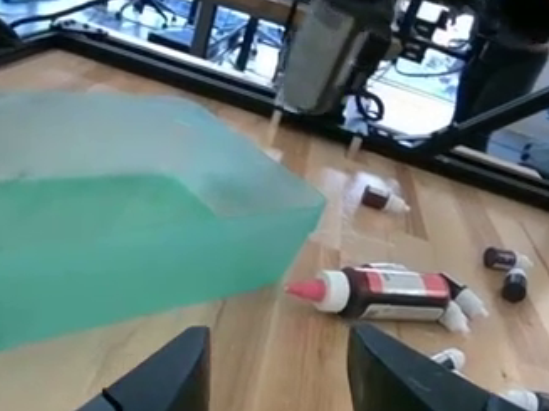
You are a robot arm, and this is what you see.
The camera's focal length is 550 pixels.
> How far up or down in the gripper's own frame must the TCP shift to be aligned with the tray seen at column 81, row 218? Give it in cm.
5.3 centimetres down
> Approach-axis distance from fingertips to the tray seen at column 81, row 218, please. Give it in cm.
28.6 centimetres
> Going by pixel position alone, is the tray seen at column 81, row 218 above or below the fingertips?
above
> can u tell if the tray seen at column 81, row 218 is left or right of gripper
left
